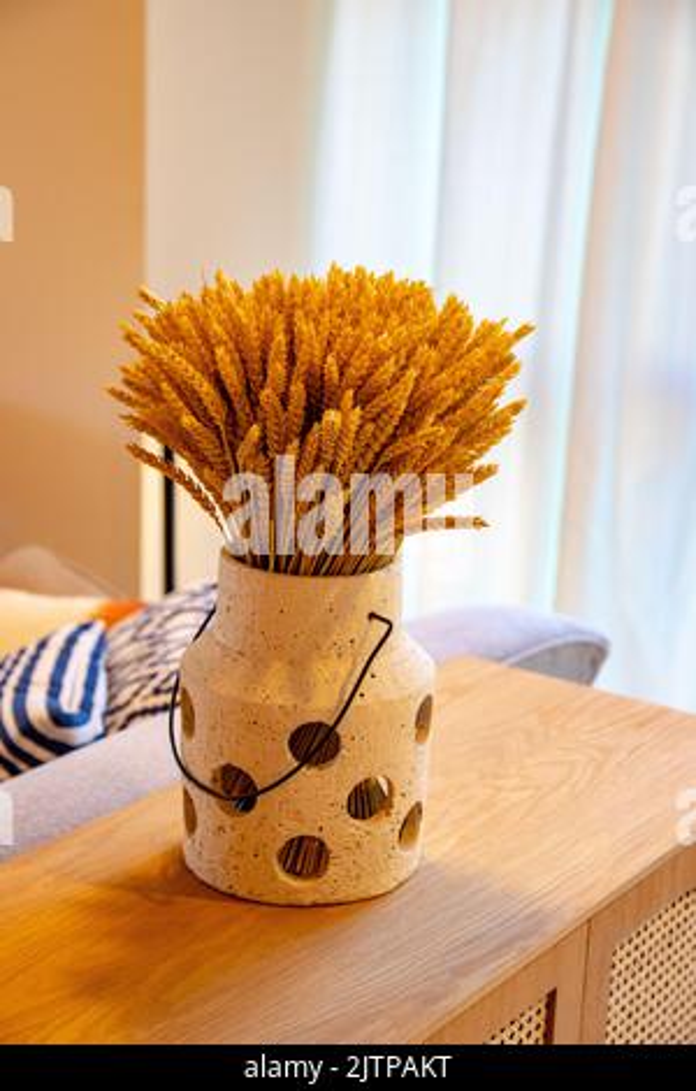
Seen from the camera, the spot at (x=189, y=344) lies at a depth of 1.6 metres.
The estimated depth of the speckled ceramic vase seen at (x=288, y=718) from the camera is 1.7 metres.
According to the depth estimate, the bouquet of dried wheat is 1.6 metres from the camera.
